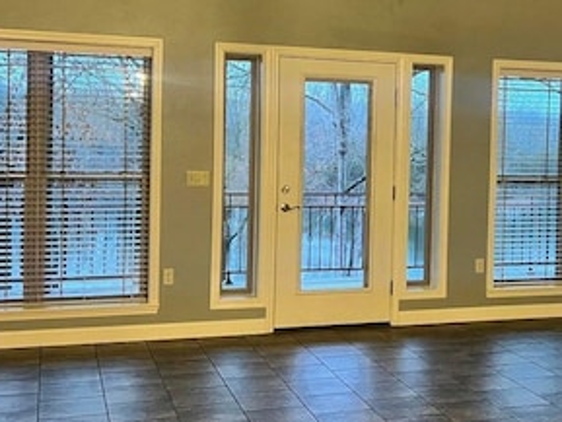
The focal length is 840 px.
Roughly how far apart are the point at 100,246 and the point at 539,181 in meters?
3.36

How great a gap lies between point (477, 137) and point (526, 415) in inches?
104

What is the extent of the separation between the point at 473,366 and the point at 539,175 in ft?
6.74

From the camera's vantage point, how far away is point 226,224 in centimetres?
616

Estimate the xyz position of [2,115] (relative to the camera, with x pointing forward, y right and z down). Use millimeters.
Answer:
(5710, -1756, -620)

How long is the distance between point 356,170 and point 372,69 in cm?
76

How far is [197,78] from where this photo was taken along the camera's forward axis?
19.2 ft

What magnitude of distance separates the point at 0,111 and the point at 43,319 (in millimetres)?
1372

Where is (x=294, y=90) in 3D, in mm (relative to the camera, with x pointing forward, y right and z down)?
(6039, 104, -863)

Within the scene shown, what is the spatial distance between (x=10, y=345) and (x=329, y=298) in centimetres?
213

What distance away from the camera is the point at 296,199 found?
6.13 meters

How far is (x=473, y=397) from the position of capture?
4.55 meters

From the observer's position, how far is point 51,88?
5757 mm

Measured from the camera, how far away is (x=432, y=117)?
6366mm

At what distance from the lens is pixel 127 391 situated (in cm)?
478

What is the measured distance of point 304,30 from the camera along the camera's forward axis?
598 cm

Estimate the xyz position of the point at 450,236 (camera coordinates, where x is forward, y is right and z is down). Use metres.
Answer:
(6.33, 1.29, 0.19)

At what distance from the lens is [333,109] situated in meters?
6.15

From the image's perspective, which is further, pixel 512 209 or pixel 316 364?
pixel 512 209
